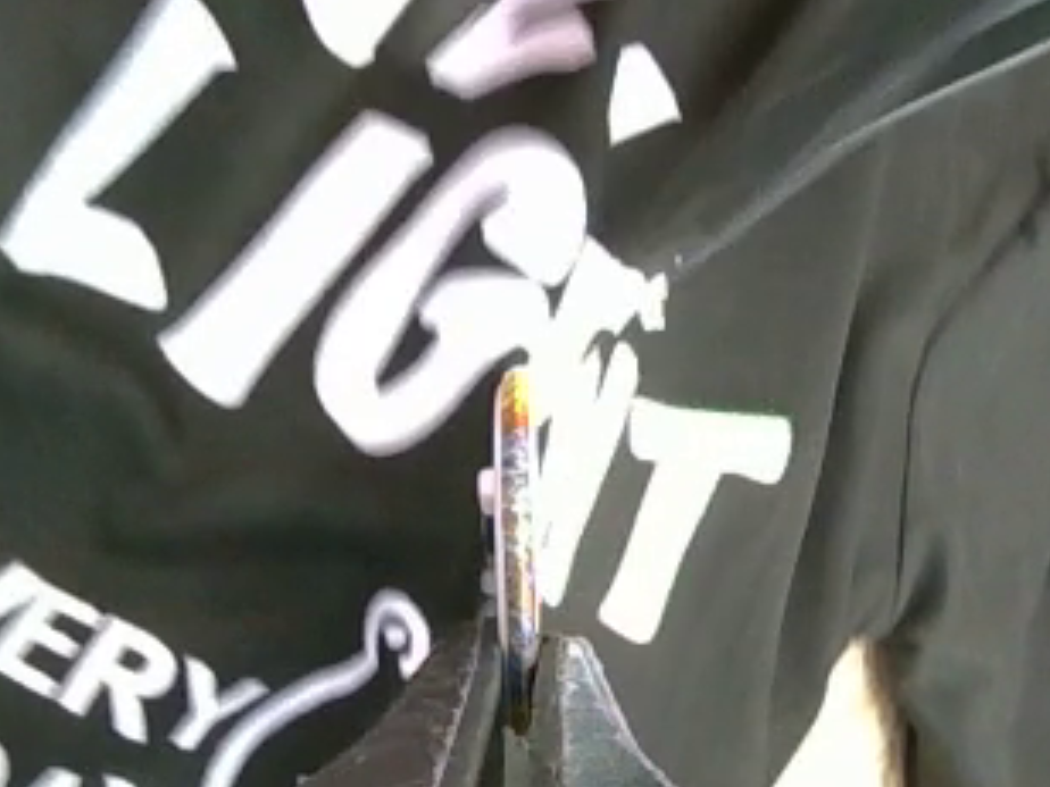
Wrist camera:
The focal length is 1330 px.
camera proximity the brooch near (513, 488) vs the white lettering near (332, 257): brooch
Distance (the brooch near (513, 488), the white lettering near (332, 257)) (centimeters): 6.7
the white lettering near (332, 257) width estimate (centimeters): 1.2
